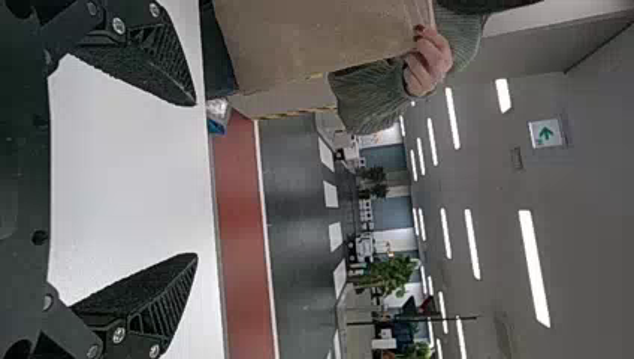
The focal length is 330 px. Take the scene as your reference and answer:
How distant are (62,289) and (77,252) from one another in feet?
0.107

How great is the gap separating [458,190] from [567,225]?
12.829 ft

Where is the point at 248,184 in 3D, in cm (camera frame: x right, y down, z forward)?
(-64.7, 5.8, 288.6)

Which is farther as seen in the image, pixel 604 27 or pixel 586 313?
pixel 586 313

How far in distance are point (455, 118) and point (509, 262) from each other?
115.28 inches

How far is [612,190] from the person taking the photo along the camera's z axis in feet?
7.457

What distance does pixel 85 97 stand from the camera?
1.053ft

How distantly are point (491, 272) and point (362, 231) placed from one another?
6815 millimetres

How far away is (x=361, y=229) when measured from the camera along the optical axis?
11.905m

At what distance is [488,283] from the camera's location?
5401mm

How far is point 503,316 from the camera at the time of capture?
4.839 metres

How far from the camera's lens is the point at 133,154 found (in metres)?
0.374

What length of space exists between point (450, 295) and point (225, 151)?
837.7cm

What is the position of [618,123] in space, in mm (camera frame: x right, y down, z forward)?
(1971, -364, 2141)

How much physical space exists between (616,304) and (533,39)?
202.4cm

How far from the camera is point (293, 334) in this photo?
141.28 inches

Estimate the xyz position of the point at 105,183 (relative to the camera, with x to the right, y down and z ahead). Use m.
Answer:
(-0.222, 0.005, 0.330)

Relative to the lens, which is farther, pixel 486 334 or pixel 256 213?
pixel 486 334

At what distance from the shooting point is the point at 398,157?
461.57 inches

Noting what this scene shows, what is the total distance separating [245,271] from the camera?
102.88 inches

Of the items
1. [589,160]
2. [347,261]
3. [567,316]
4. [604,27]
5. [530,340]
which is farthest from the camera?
[347,261]

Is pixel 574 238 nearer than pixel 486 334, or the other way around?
pixel 574 238

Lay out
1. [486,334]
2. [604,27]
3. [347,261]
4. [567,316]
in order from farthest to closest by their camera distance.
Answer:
[347,261] > [486,334] > [567,316] > [604,27]
